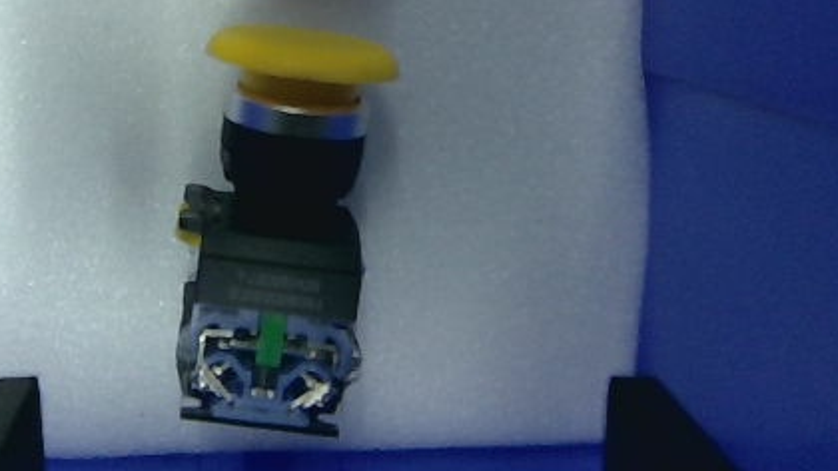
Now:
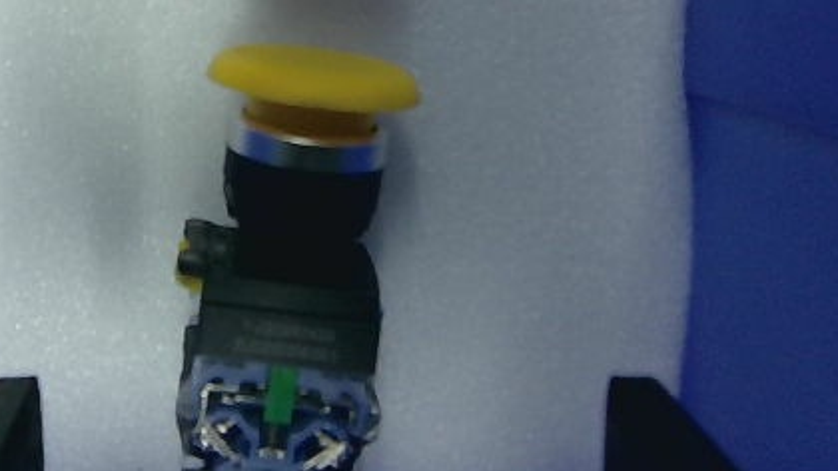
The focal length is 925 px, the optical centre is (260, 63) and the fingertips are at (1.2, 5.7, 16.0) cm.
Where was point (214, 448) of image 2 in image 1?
[210, 388]
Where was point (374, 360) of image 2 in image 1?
[355, 309]
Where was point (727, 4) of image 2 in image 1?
out of view
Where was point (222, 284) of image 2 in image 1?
[218, 239]
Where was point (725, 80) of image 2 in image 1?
[681, 60]
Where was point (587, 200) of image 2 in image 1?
[553, 169]
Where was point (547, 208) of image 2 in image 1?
[516, 176]
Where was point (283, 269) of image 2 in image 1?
[274, 226]
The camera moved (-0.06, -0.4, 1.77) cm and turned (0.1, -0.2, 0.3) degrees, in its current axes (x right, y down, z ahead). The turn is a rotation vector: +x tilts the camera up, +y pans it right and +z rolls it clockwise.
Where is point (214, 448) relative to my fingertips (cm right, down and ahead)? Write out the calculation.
Same point in image 1: (210, 388)
Lens distortion: small
With the camera's turn undone = (210, 388) rotated by (-0.1, 0.2, -0.3) degrees = (215, 390)
Shift in y = 390 - 448 = -58 px
Pixels from centre = 390 - 63 = 327 px
Depth = (focal length · move down - pixels from centre · move ahead) / shift = (925 · (-0.4) - 327 · 1.77) / (-58) = (-370 - 578.79) / (-58) = -948.79 / (-58) = 16.4 cm
Right of the camera = (x - centre x) · depth / focal length = (214 - 260) · 16.4 / 925 = -0.8 cm
Down from the camera = (y - centre y) · depth / focal length = (448 - 63) · 16.4 / 925 = 6.8 cm
Offset = (right, down, depth) - fingertips = (-0.8, 6.8, 16.4) - (1.2, 5.7, 16.0) = (-2.0, 1.1, 0.4) cm
Between the fingers? maybe
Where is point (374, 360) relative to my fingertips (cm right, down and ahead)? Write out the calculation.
Same point in image 1: (355, 309)
Lens distortion: small
With the camera's turn undone = (355, 309) rotated by (-0.1, 0.2, -0.3) degrees = (360, 310)
Shift in y = 310 - 360 = -50 px
Pixels from centre = 310 - 63 = 247 px
Depth = (focal length · move down - pixels from centre · move ahead) / shift = (925 · (-0.4) - 247 · 1.77) / (-50) = (-370 - 437.19) / (-50) = -807.19 / (-50) = 16.1 cm
Right of the camera = (x - centre x) · depth / focal length = (374 - 260) · 16.1 / 925 = 2.0 cm
Down from the camera = (y - centre y) · depth / focal length = (360 - 63) · 16.1 / 925 = 5.2 cm
Offset = (right, down, depth) - fingertips = (2.0, 5.2, 16.1) - (1.2, 5.7, 16.0) = (0.8, -0.5, 0.1) cm
Between the fingers? yes
